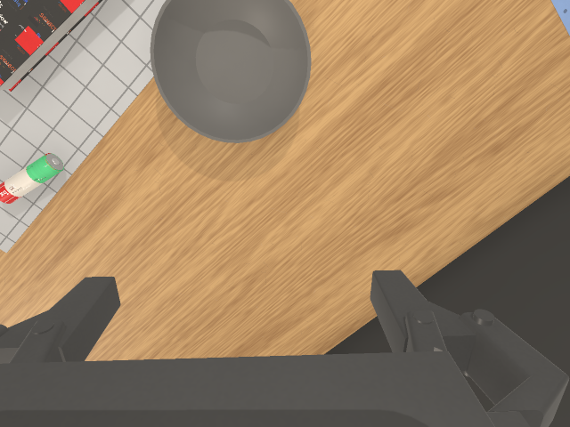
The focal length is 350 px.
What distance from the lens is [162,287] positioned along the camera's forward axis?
0.436 meters

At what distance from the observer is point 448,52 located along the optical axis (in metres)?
0.344

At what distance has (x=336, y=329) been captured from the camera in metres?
0.476

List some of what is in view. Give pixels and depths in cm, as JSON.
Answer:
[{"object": "bowl", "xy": [231, 65], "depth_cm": 33.4}, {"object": "battery", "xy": [30, 178], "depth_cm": 35.1}]

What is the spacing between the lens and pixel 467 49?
0.344 m

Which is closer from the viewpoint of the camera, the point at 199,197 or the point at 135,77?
the point at 135,77

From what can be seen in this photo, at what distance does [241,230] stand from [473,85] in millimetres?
289

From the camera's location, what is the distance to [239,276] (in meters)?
0.435

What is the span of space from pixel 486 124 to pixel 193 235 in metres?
0.344

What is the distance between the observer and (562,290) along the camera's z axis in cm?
32.3

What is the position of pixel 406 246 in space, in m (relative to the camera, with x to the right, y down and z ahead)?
(0.148, 0.041, 0.430)

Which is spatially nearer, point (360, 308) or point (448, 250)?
point (448, 250)

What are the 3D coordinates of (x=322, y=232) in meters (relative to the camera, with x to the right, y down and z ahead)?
(0.045, 0.023, 0.416)

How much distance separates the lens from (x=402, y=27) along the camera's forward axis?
0.333 metres

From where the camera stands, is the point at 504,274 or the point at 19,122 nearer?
the point at 19,122

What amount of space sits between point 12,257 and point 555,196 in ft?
2.058

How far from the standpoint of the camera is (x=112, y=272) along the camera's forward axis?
16.68 inches

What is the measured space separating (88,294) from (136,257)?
0.339 m
